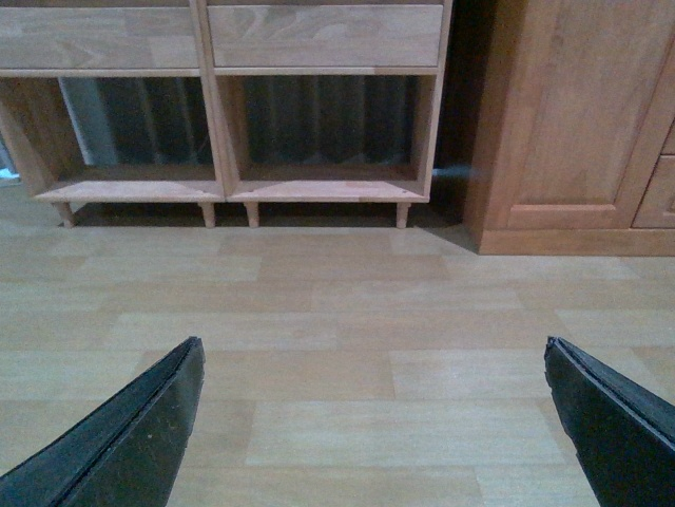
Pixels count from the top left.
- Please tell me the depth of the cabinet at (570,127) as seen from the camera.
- 40.6 in
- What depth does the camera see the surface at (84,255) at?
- 44.9 in
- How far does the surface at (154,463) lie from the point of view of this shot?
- 3.1 in
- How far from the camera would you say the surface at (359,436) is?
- 26.9 in
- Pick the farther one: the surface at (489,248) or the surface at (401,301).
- the surface at (489,248)
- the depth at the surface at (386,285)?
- 40.9 in
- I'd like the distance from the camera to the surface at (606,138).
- 41.0 in
